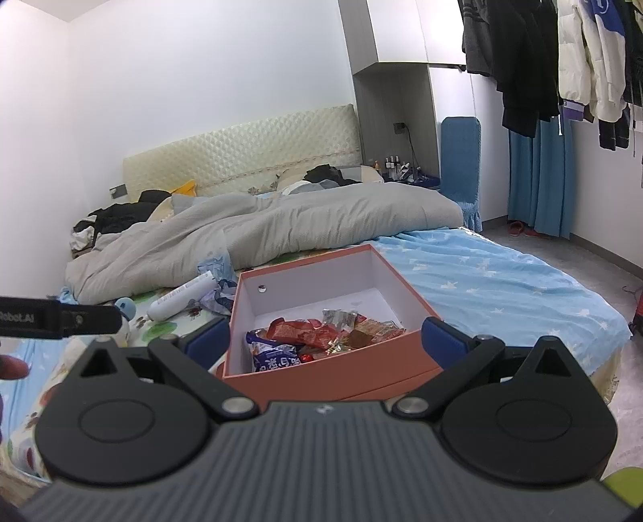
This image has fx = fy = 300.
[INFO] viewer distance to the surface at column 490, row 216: 216 centimetres
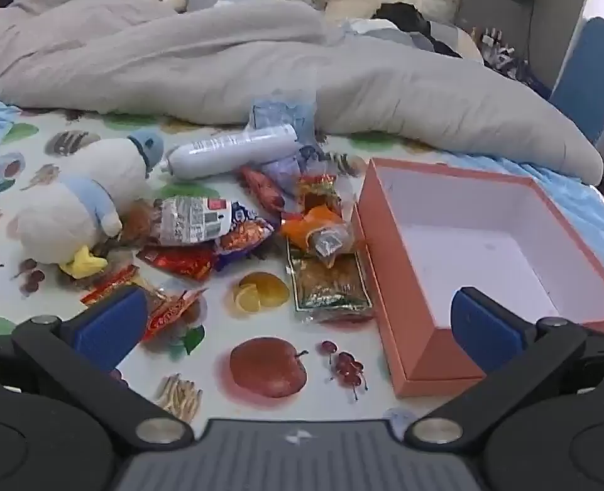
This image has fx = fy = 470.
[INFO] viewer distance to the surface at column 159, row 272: 59 centimetres
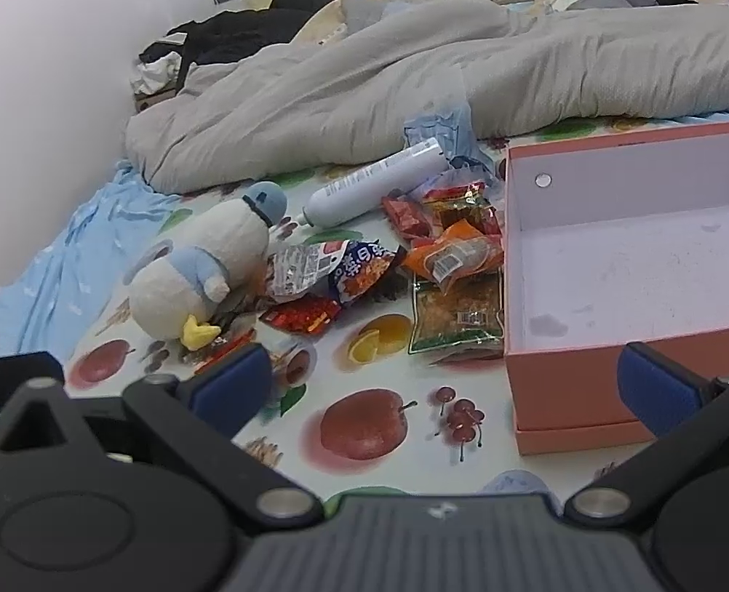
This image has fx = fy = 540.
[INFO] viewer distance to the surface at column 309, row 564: 5 centimetres
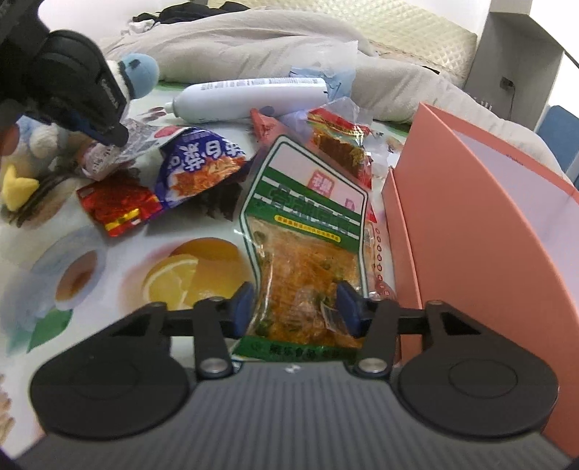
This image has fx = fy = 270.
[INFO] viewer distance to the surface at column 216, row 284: 18 centimetres
